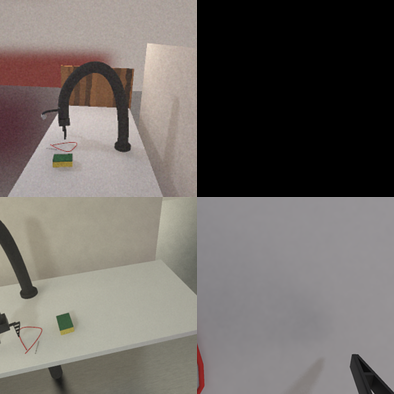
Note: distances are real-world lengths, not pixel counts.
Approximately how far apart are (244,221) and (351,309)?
0.286ft

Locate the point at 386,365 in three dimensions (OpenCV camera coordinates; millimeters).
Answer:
(69, 54, 178)

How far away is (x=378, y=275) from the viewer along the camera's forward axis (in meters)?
0.143

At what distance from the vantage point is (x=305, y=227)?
12.7 centimetres

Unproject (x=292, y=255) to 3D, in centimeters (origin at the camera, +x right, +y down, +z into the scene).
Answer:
(-0.2, -2.4, 13.4)

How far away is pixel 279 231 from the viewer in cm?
12.7

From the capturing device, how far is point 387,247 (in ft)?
0.442

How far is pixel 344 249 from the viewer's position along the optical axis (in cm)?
13.4

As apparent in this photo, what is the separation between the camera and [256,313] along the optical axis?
0.152 m

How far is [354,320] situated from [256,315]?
0.067m

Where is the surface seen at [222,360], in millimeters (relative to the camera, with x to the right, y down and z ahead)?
(-55, 49, 170)

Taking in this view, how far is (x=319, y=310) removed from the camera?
0.502 feet

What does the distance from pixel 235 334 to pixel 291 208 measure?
0.302 feet

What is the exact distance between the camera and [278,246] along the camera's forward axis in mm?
131

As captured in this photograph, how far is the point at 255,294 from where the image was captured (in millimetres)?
145
